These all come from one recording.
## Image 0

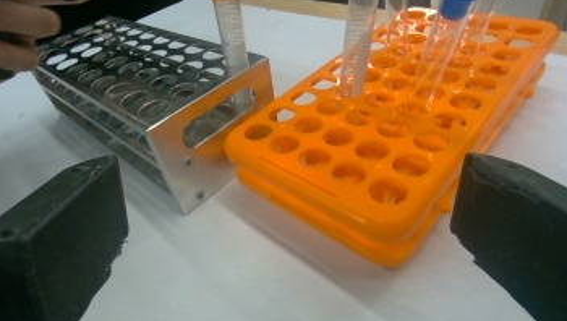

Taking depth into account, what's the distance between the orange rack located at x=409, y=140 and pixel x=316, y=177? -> 2.2 inches
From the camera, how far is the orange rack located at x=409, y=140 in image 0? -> 7.8 inches
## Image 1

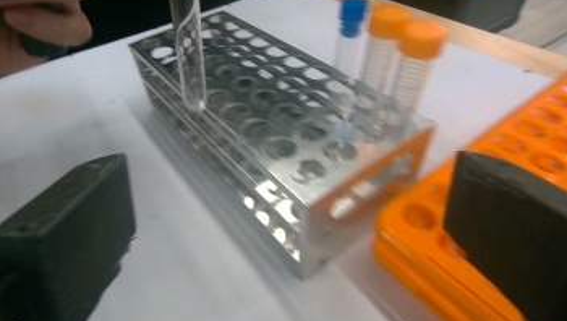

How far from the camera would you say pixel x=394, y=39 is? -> 7.5 inches
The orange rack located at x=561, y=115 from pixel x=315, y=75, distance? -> 6.6 inches
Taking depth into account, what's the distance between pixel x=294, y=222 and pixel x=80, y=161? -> 8.7 inches
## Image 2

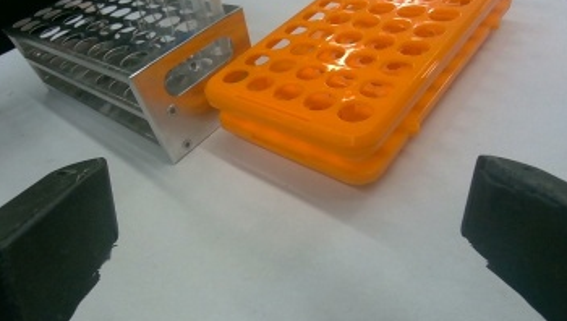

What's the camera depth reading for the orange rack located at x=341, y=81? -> 8.5 inches
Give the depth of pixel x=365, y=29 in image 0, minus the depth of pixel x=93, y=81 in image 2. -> -2.3 inches
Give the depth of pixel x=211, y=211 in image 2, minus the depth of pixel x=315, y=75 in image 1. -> -1.4 inches
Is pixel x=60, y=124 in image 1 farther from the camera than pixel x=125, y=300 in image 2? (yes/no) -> yes
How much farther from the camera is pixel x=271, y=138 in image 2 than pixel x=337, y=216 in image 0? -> 1.8 inches
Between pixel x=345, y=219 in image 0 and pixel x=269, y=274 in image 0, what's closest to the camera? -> pixel x=345, y=219 in image 0
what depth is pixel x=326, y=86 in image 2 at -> 8.1 inches
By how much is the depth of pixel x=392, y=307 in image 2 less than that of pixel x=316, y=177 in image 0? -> 1.0 inches
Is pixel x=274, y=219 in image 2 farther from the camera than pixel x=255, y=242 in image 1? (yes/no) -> no
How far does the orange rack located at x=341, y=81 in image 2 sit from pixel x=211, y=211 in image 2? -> 4.4 inches
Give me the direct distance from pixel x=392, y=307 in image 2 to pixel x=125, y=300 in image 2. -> 5.4 inches
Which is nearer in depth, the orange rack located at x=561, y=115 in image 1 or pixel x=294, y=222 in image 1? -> pixel x=294, y=222 in image 1
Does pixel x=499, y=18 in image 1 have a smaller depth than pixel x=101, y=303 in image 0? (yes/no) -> no
